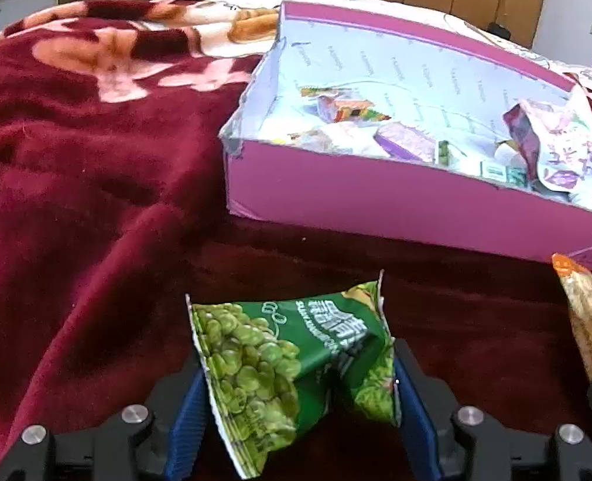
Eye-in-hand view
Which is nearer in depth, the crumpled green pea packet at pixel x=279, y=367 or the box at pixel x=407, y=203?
the crumpled green pea packet
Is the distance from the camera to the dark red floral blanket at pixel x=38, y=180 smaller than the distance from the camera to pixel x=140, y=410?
nope
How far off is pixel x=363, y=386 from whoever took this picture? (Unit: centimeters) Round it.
approximately 10 cm
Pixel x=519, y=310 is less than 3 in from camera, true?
nope
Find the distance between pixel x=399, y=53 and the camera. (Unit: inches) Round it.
approximately 10 in
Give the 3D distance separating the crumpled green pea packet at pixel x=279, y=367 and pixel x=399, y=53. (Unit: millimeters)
approximately 267 mm
